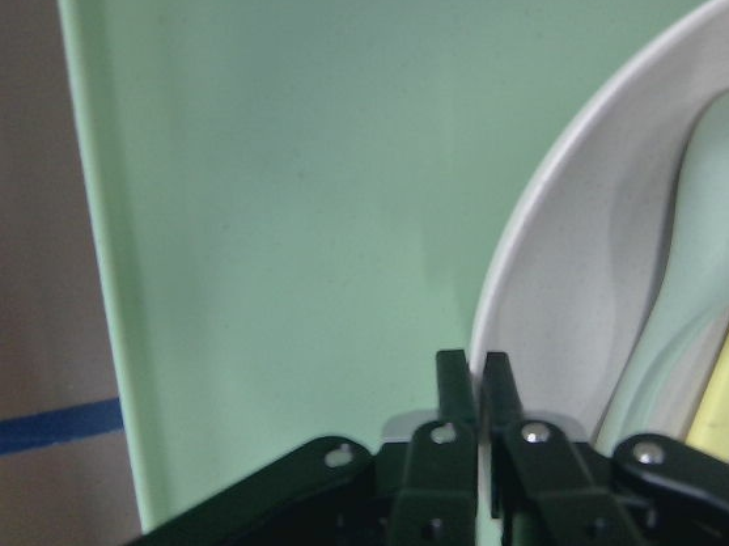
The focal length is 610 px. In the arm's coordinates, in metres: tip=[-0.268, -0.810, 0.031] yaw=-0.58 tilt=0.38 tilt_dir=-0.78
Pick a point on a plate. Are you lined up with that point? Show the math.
Plate: pixel (571, 284)
Going straight down, the gripper lands at: (430, 341)
Error right in the image ≈ 0.035 m
Error up in the image ≈ 0.020 m
Image right, in the arm's axes = (cos(yaw), sin(yaw)) = (cos(-0.58), sin(-0.58)) = (0.836, -0.548)
Image up, in the arm's axes = (-sin(yaw), cos(yaw)) = (0.548, 0.836)
Move = error right × image right + error up × image up = 0.035 × (0.836, -0.548) + 0.020 × (0.548, 0.836) = (0.040, -0.002) m
Goal = tip + move = (-0.268, -0.810) + (0.040, -0.002) = (-0.228, -0.812) m
Length of the move = √(0.040² + (-0.002)²) = 0.040 m
Lined up (within 0.02 m)? 0.040 ≥ 0.02, so no
